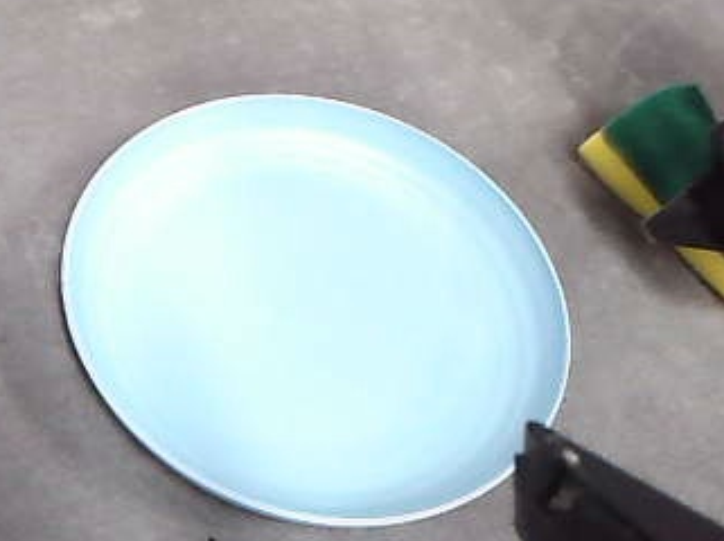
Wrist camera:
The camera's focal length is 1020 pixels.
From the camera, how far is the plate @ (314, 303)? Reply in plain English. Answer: 0.417m from the camera.
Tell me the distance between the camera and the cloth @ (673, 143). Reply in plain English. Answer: Somewhere near 0.478m.
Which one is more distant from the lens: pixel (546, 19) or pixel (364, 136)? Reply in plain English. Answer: I think pixel (546, 19).
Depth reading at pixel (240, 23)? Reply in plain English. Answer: Roughly 0.515m.
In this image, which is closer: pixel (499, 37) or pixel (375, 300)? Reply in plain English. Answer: It's pixel (375, 300).
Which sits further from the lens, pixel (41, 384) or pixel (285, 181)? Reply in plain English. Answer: Pixel (285, 181), it's more distant.
